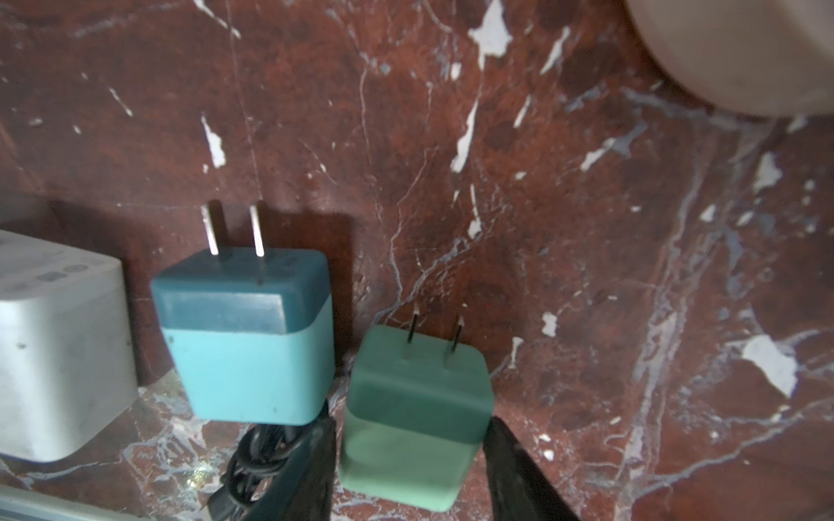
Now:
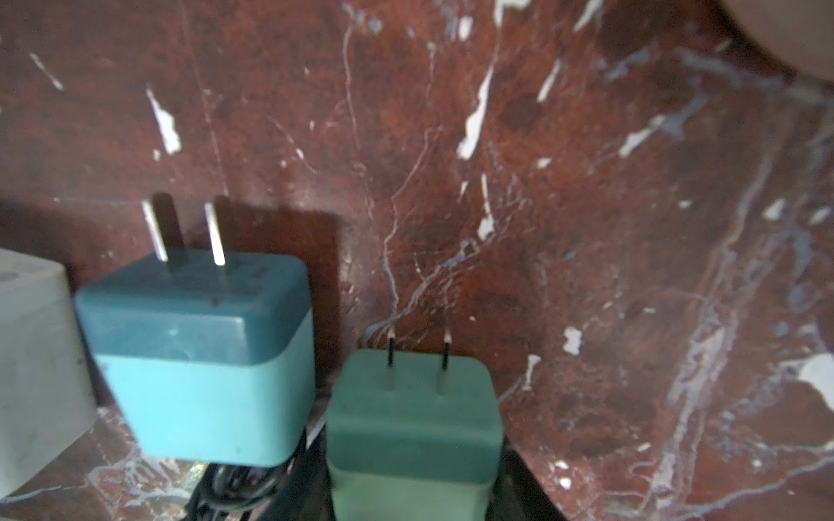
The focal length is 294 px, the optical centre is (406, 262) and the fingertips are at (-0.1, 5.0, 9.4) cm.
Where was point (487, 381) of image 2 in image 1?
[481, 360]
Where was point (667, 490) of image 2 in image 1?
[638, 461]
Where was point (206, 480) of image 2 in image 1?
[243, 445]
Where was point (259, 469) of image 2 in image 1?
[290, 429]
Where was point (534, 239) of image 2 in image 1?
[514, 237]
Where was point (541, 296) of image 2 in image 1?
[522, 286]
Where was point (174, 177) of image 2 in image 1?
[219, 186]
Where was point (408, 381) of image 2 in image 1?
[420, 354]
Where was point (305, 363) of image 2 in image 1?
[327, 340]
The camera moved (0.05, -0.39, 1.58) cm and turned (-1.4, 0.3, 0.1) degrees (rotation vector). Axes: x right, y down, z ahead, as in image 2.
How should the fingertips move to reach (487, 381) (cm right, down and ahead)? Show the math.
In image 1: (481, 360)
Lens distortion: small
Without the rotation = (481, 360) rotated by (1.4, -0.3, -0.1) degrees = (479, 352)
Parallax in y = 352 - 381 = -29 px
Pixels from centre = 352 - 262 = 90 px
Depth = (focal length * move down - pixels from centre * move ahead) / parallax = (294 * (-0.39) - 90 * 1.58) / (-29) = (-114.66 - 142.2) / (-29) = -256.86 / (-29) = 8.9 cm
Right of the camera ~ 2.4 cm
Down from the camera ~ 3.4 cm
Offset = (right, down, depth) - fingertips = (2.4, 3.4, 8.9) - (-0.1, 5.0, 9.4) = (2.5, -1.6, -0.5) cm
If I closed now, would that point be between the fingertips? maybe
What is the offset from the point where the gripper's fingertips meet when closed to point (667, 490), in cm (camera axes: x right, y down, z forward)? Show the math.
In image 1: (638, 461)
Lens distortion: small
Without the rotation = (638, 461) rotated by (1.4, -0.3, -0.1) degrees = (632, 450)
Parallax in y = 450 - 490 = -40 px
Pixels from centre = 450 - 262 = 188 px
Depth = (focal length * move down - pixels from centre * move ahead) / parallax = (294 * (-0.39) - 188 * 1.58) / (-40) = (-114.66 - 297.04) / (-40) = -411.7 / (-40) = 10.3 cm
Right of the camera ~ 9.2 cm
Down from the camera ~ 7.5 cm
Offset = (right, down, depth) - fingertips = (9.2, 7.5, 10.3) - (-0.1, 5.0, 9.4) = (9.3, 2.5, 0.9) cm
If I closed now, would that point be between the fingertips? no
